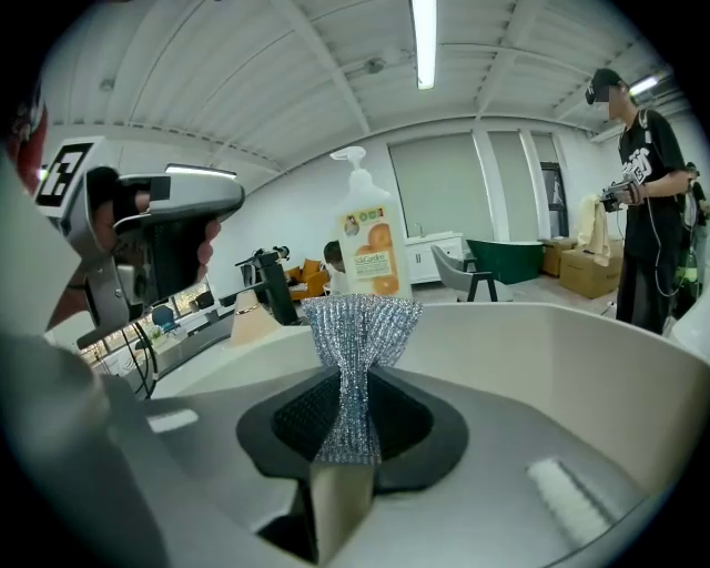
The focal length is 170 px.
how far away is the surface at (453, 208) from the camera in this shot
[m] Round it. ~2.4 meters
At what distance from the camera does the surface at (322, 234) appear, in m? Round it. ~3.1 meters
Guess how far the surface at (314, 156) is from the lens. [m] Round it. ~2.6 meters
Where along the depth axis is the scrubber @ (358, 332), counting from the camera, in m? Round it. ~0.1 meters
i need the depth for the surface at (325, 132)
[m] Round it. ~2.2 meters
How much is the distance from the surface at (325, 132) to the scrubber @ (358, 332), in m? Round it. ~3.3 meters
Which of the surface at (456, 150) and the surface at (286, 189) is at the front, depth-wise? the surface at (456, 150)
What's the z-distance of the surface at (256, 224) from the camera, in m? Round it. ~3.4 meters
